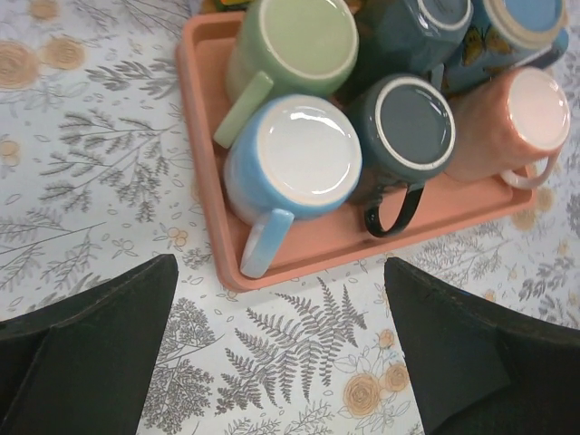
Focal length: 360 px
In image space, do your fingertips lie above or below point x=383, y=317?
Above
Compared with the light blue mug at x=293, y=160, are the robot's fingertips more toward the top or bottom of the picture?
Bottom
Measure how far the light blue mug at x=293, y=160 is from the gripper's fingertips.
Approximately 92 millimeters
